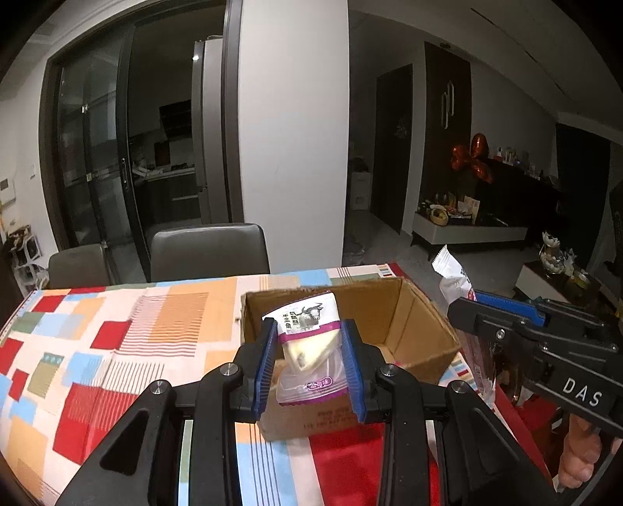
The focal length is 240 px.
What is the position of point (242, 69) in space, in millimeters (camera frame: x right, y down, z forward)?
(-341, -1013, 896)

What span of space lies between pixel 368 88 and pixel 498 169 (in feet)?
6.978

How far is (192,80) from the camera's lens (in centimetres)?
104.3

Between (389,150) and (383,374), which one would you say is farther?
(389,150)

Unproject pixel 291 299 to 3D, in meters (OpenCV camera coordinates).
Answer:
(-0.022, 0.046, 0.311)

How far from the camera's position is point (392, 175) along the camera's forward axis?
109.59 inches

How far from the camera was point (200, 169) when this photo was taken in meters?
1.359

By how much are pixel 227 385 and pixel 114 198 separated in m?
1.761

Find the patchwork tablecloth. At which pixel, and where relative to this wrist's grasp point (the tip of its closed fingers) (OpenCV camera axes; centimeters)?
(117,343), offset (-41.1, 13.4, 24.2)

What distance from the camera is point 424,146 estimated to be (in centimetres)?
201.7

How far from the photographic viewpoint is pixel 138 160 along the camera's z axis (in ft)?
9.130

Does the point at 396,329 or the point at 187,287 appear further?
the point at 187,287

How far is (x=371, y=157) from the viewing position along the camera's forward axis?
10.844 feet

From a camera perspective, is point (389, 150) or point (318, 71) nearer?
point (318, 71)

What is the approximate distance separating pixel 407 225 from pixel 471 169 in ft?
3.390

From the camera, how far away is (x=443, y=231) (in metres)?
2.038

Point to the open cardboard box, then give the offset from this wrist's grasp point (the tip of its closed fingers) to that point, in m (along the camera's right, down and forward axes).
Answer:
(393, 331), offset (0.144, 0.078, 0.243)

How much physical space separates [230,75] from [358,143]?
2820 millimetres

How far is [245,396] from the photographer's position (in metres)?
0.068

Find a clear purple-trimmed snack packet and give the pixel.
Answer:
(308, 350)
